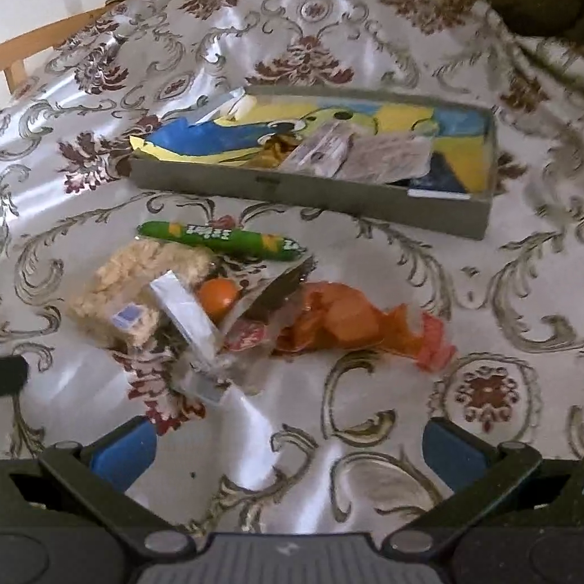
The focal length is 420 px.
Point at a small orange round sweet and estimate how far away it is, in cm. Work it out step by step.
Pixel: (217, 294)
Opposite edges: (204, 311), (231, 279)
Span in pixels = sqrt((231 - 204)^2 + (311 - 279)^2) = 42 px
True span ≈ 2.9 cm
Distance = focal length * true span / span in pixels = 420 * 2.9 / 42 = 29.0 cm
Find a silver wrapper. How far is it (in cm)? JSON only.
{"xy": [186, 316], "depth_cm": 25.7}
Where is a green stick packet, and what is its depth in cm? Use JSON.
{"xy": [223, 237], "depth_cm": 32.2}
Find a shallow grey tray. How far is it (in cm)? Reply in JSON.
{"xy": [306, 192], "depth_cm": 33.5}
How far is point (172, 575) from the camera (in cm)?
4.7
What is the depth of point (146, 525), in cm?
5.9
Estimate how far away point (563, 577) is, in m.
0.040
